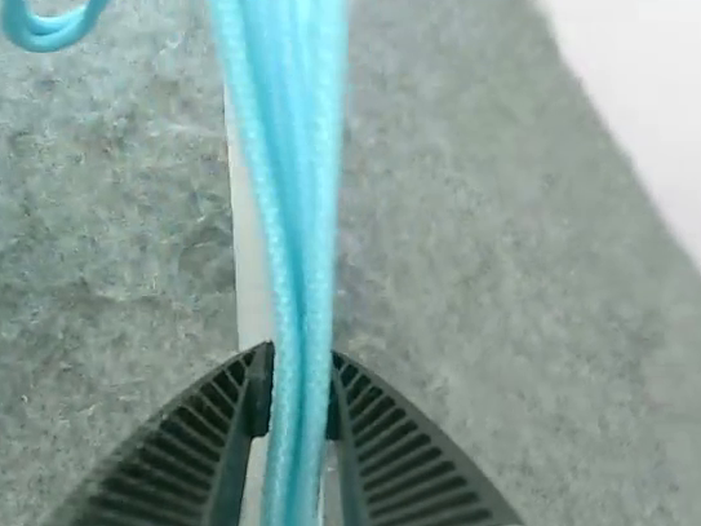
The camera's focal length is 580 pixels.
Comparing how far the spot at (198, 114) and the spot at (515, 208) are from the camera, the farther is the spot at (515, 208).
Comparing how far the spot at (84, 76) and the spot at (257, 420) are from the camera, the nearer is the spot at (257, 420).
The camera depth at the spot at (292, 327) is 12.7 centimetres.
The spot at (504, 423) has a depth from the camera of 35.4 centimetres.
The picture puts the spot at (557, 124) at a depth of 44.8 centimetres.
